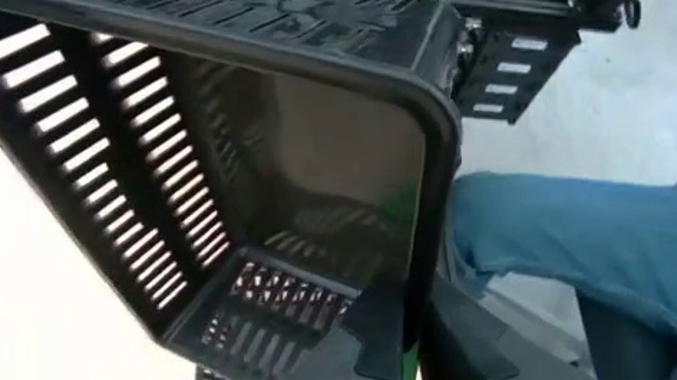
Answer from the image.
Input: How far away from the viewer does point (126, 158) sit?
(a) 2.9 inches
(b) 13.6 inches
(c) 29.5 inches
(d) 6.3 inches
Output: d
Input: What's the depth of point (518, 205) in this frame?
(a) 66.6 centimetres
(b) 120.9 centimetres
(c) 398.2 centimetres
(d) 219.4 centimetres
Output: a
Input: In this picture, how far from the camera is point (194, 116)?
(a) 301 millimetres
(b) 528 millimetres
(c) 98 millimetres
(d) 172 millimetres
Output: d
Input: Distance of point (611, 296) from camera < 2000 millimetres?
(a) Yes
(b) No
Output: a
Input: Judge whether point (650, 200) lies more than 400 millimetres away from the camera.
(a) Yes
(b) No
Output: a
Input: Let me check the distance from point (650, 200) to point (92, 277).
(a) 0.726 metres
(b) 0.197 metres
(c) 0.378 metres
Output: a
